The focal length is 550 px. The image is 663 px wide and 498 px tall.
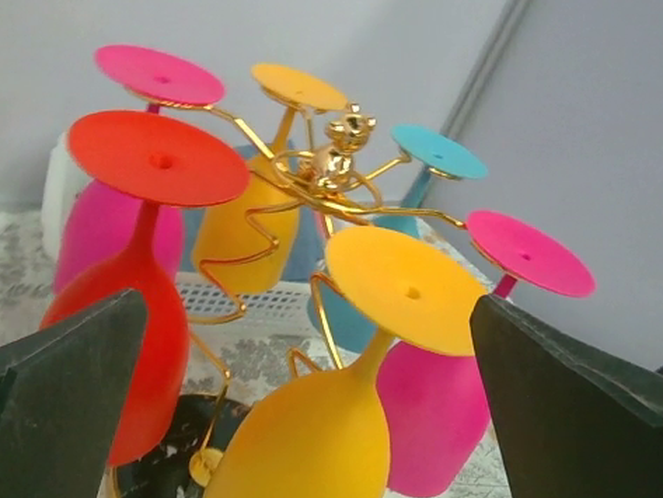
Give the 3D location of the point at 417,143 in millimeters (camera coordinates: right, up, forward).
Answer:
(60, 74, 383)

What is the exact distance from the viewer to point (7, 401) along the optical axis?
3.30 inches

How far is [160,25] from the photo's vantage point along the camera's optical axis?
626 millimetres

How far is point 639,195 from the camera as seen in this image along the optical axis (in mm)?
827

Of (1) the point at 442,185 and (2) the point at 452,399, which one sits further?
(1) the point at 442,185

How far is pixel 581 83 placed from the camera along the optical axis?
2.893 ft

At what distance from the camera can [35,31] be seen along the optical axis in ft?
1.819

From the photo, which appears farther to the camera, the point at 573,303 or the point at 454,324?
the point at 573,303

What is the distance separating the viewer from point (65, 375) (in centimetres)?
10.3

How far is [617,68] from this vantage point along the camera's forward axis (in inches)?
33.02

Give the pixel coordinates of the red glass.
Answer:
[160, 371]

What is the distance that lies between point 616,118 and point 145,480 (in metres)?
0.817

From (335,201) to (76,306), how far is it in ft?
0.472

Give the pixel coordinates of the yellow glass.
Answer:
(325, 439)

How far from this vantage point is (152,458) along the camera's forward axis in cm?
42.8

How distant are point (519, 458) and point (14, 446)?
0.097 m

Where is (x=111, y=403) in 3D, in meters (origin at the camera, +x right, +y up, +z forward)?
(-0.052, -0.036, 0.127)

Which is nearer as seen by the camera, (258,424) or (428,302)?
(428,302)

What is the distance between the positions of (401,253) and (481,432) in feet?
0.549
